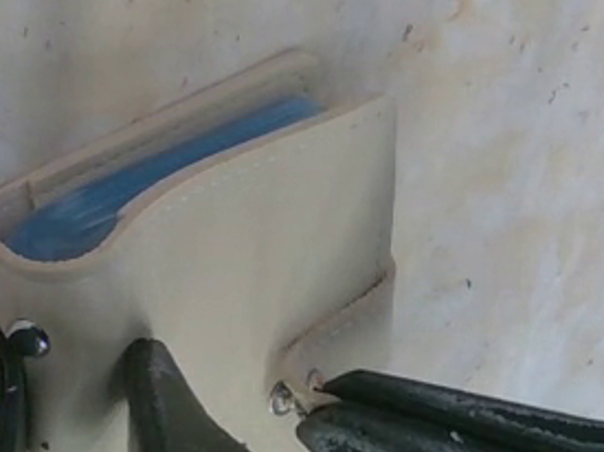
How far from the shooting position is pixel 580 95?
9.60 inches

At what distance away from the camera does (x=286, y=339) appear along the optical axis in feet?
0.555

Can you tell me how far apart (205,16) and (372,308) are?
0.214 ft

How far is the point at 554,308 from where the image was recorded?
11.21 inches

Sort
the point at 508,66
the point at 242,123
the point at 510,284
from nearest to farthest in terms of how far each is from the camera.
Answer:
1. the point at 242,123
2. the point at 508,66
3. the point at 510,284

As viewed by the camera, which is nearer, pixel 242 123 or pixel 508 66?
pixel 242 123

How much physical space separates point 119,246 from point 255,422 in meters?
0.054

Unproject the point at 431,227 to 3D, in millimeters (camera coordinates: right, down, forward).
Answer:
(27, 0, 221)

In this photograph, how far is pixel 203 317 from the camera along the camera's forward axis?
15.1cm

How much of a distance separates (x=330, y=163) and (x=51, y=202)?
0.153ft

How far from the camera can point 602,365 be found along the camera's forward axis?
328mm

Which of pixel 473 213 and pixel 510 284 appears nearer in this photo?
pixel 473 213

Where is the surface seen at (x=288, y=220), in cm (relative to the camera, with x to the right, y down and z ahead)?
(-0.3, -0.1, 15.7)

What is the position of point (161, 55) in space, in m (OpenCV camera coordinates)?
(-0.022, -0.026, 0.145)

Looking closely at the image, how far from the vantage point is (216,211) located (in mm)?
144

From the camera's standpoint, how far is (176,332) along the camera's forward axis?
14.8cm

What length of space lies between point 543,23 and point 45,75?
0.125 metres

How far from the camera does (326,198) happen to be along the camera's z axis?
16.2cm

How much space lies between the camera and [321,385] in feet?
0.550

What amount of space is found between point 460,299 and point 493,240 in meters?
0.016

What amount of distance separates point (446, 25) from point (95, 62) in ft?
0.271

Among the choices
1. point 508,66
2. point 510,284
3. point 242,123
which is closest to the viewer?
point 242,123
